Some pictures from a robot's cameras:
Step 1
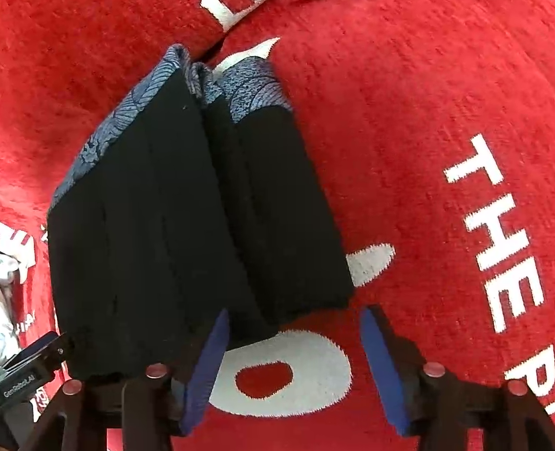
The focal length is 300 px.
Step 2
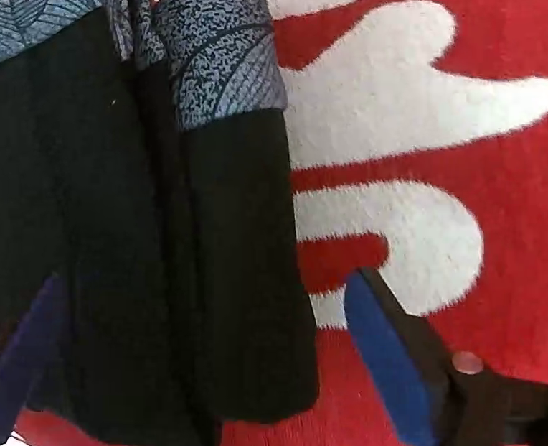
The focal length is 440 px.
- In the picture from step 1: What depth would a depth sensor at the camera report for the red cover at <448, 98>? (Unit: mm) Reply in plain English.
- Approximately 153 millimeters.
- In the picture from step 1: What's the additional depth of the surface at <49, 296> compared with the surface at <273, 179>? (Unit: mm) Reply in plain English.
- 331 millimeters, approximately.
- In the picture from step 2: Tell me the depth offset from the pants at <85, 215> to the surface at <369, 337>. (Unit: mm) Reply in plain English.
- Estimated -36 millimeters.
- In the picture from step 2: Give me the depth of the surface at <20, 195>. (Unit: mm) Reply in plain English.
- Roughly 146 millimeters.
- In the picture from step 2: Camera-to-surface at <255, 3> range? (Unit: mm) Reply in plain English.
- I'd say 142 millimeters.
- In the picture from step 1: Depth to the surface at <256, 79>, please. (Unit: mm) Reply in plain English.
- It's about 177 millimeters away.
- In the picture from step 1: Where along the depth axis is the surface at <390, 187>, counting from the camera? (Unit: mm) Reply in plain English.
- The surface at <390, 187> sits about 160 millimeters away.
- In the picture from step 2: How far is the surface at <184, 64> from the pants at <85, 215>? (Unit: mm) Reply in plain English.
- approx 61 millimeters
